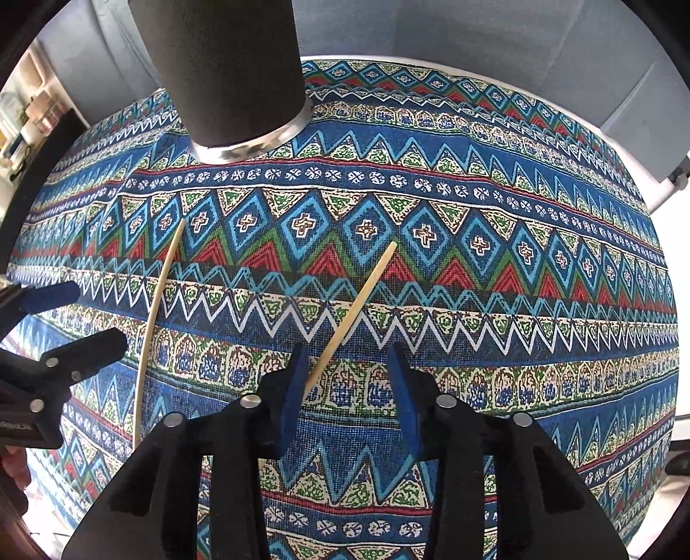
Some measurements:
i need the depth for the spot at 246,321 13.6 cm
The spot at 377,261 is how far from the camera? 14.7 cm
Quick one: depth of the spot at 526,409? 11.5 cm
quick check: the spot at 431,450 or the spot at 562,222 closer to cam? the spot at 431,450
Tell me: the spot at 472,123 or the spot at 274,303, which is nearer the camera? the spot at 274,303
